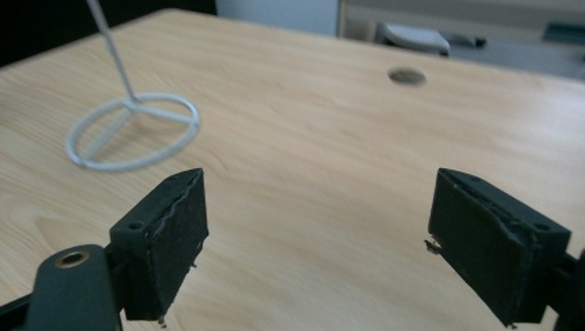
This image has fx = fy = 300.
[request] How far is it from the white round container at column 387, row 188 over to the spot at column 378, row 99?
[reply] I can't spot any white round container.
[request] What depth would a depth sensor at the camera report for the spot at column 560, row 185?
[reply] 25.5 centimeters.
[request] Is the distance from the camera to the spot at column 345, row 91 greater than the distance to the spot at column 20, row 36?
[reply] No.
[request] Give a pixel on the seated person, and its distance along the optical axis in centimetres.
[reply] I can't answer that: there isn't a seated person in the photo.
[request] tabletop visible?
[reply] Yes.
